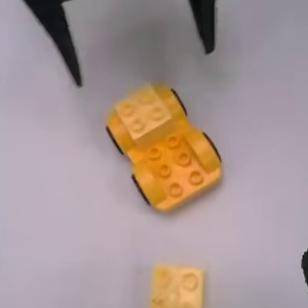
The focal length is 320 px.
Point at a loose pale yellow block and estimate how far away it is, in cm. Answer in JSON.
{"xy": [176, 301], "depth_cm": 19.1}
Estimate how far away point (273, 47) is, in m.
0.27
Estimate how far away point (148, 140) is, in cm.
23.0
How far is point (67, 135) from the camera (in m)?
0.28
